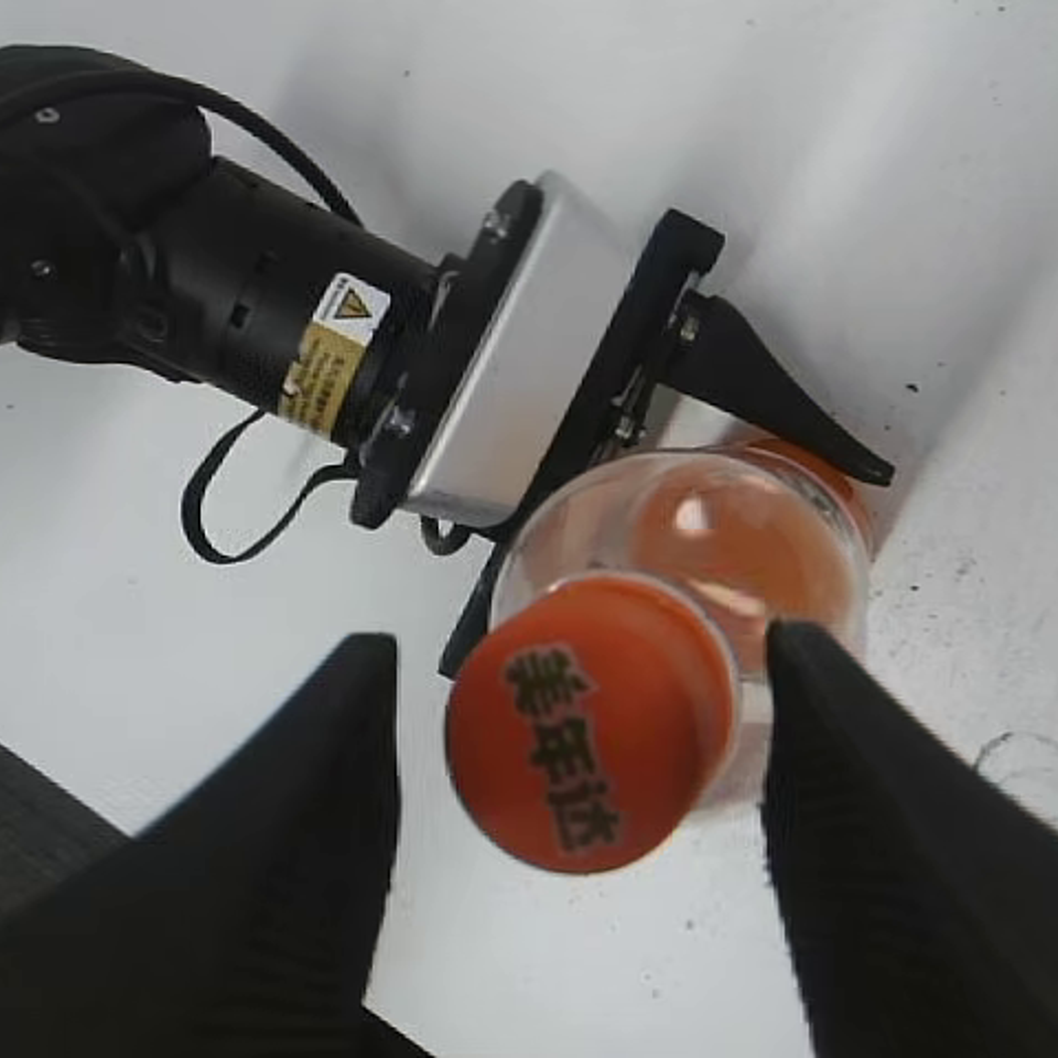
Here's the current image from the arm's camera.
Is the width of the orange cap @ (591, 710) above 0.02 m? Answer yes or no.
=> yes
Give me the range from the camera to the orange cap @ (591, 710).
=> around 0.112 m
